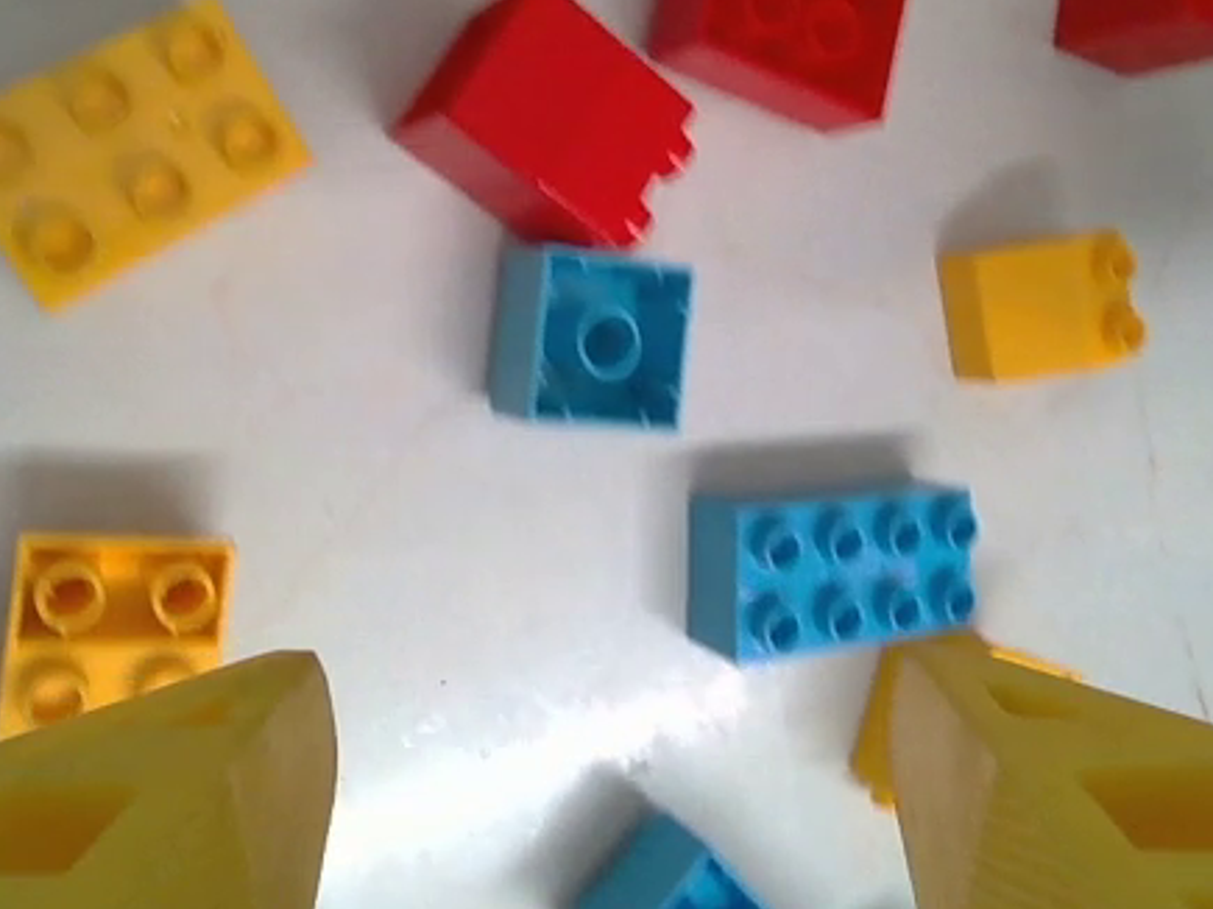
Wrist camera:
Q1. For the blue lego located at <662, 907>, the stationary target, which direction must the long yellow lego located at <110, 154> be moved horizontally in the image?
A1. right

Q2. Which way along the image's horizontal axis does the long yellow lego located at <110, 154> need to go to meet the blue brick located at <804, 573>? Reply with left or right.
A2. right

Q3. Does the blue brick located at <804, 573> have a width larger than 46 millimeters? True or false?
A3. false

